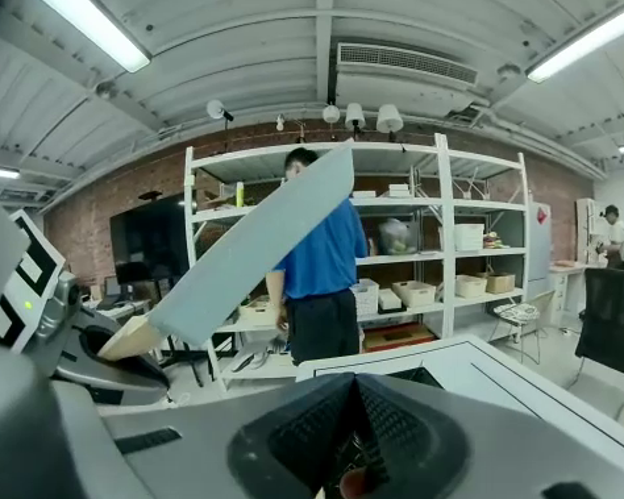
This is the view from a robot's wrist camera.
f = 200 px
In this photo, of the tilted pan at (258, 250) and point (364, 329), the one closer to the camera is the tilted pan at (258, 250).
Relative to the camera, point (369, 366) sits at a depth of 0.48 metres.
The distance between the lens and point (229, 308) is 0.12 metres.
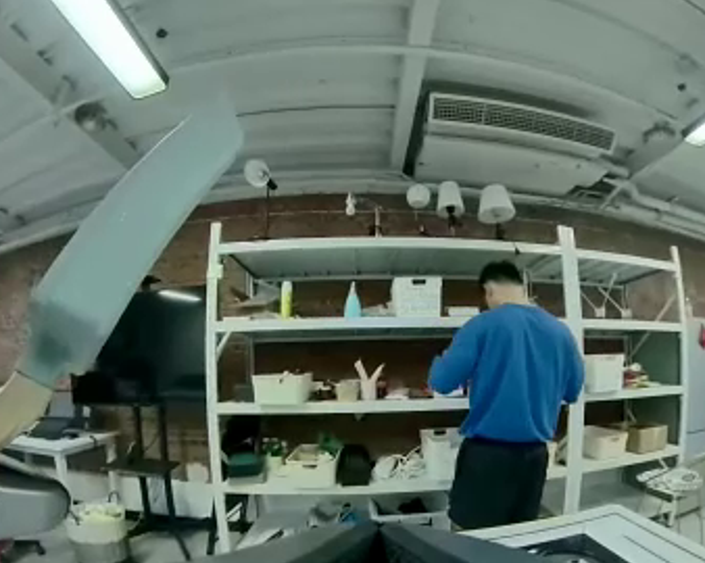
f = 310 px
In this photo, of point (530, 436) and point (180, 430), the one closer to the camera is point (530, 436).
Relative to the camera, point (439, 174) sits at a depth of 2.36 metres.
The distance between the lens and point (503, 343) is 1.09 metres.
